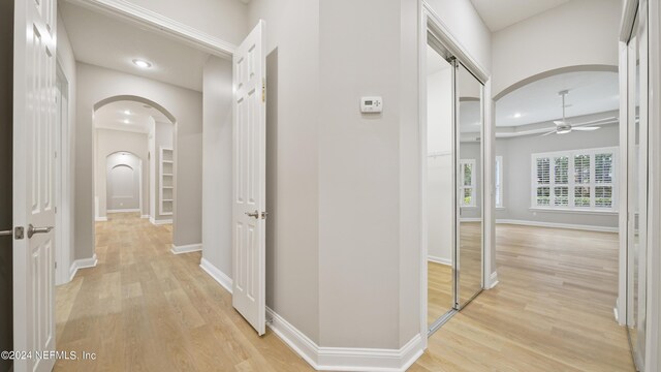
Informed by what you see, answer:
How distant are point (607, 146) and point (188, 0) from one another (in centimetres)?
1006

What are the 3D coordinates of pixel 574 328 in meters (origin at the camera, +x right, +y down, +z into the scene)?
(2.07, 1.21, 2.08)

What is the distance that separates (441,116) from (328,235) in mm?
3220

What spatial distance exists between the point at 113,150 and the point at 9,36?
9487 millimetres

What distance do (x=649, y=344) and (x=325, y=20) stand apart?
7.92ft

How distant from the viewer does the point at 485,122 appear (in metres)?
2.88

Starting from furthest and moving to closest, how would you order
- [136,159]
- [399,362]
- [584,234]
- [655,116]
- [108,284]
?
[136,159], [584,234], [108,284], [399,362], [655,116]

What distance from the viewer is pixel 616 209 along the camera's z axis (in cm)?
662

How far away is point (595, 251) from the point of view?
4.70 meters

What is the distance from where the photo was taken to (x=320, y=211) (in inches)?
63.3

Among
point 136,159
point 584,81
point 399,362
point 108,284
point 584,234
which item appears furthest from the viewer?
point 136,159

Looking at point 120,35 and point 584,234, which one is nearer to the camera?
point 120,35

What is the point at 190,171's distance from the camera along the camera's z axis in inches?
176

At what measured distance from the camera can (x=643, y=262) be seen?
1.42 m

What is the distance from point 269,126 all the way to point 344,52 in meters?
0.90

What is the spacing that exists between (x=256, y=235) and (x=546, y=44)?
12.2 ft

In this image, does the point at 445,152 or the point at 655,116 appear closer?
the point at 655,116

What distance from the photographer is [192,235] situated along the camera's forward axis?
174 inches

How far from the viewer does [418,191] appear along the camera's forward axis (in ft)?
5.69

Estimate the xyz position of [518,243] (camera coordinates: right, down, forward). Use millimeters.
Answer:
(4181, 1272, 5445)

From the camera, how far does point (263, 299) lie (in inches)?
75.3

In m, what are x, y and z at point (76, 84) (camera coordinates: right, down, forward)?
(-3.83, -1.54, 3.71)

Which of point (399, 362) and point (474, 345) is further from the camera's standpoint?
point (474, 345)
